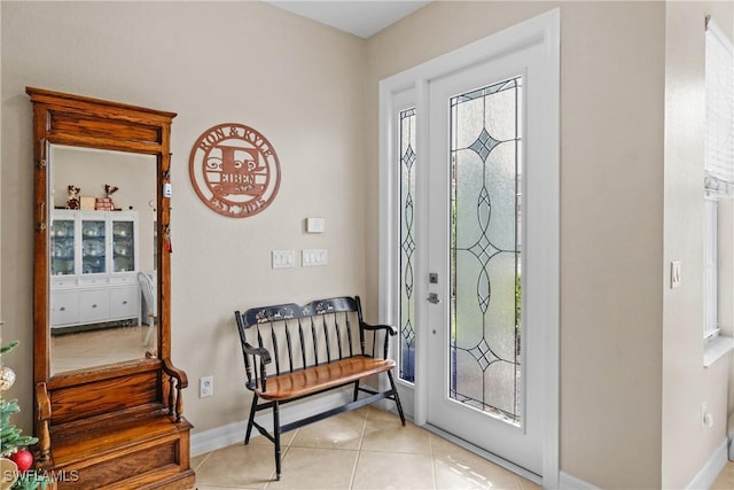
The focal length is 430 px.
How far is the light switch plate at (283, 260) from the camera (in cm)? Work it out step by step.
Edge pixels: (271, 259), (295, 259)
True size ≈ 16.3 cm
Size in pixels = 295 - 271 = 24 px
Distance = focal length × true size / size in pixels = 430 × 16.3 / 24 = 292.0 cm
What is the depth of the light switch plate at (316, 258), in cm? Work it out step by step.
Edge pixels: (301, 258), (328, 257)
True size ≈ 19.3 cm
Size in pixels = √((328 - 301)² + (258 - 257)²) = 27 px
Distance = focal length × true size / size in pixels = 430 × 19.3 / 27 = 307.4 cm
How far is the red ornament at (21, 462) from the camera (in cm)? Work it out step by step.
Edge pixels: (17, 450), (30, 468)
True size ≈ 7.9 cm
Size in pixels = √((30 - 17)² + (468 - 450)²) = 22 px
Distance = focal length × true size / size in pixels = 430 × 7.9 / 22 = 154.4 cm
